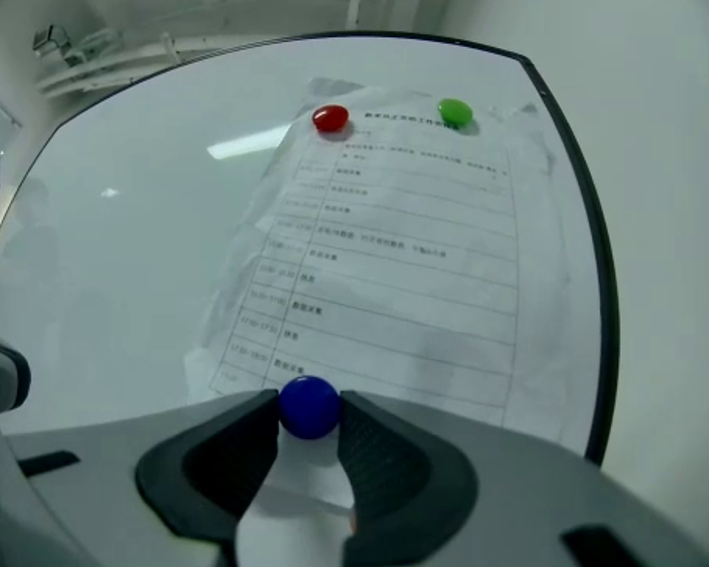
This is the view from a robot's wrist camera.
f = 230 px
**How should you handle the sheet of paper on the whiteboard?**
Handle the paper gently so that it doesn't tear or crease further.

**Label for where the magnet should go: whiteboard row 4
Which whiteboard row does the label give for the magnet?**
The label says the magnet should go in row 4.

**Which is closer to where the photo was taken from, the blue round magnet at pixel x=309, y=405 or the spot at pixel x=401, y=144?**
The blue round magnet at pixel x=309, y=405

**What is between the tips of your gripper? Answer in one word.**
Magnet

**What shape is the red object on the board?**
The red object is rounded, like a small ball or button.

